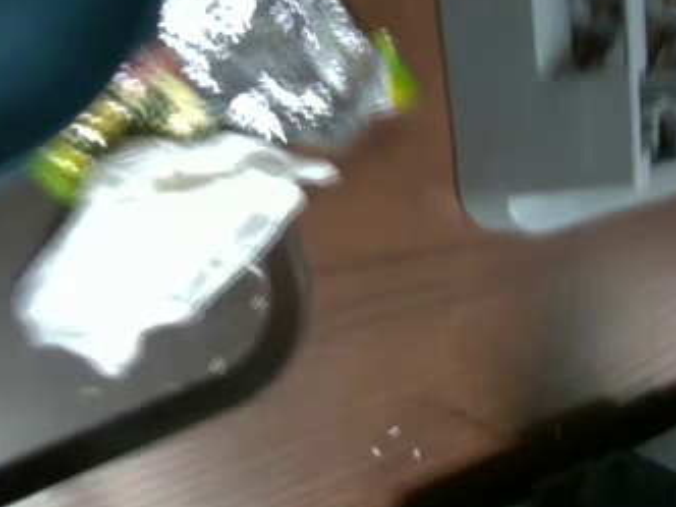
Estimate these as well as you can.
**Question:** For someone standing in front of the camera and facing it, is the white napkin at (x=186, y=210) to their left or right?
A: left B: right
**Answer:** B: right

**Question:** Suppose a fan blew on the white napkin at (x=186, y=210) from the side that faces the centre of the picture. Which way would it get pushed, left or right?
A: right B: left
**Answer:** B: left

